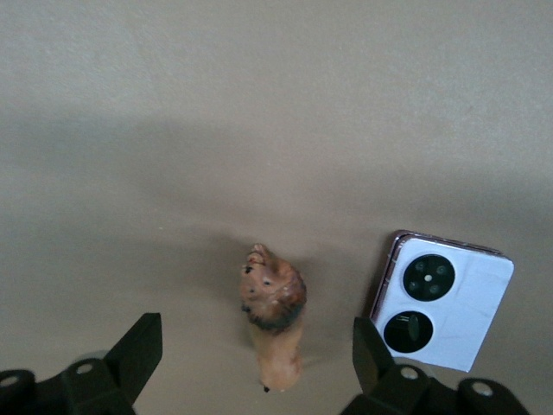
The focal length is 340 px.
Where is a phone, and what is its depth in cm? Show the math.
Location: (442, 287)
Opposite edges: (420, 361), (457, 241)
Span in pixels = √((457 - 420)² + (361 - 241)²) = 126 px
Real span ≈ 8.1 cm
Depth = focal length × real span / span in pixels = 340 × 8.1 / 126 = 21.9 cm
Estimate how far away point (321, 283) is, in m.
0.222
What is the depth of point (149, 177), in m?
0.208
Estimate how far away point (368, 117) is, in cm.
19.5
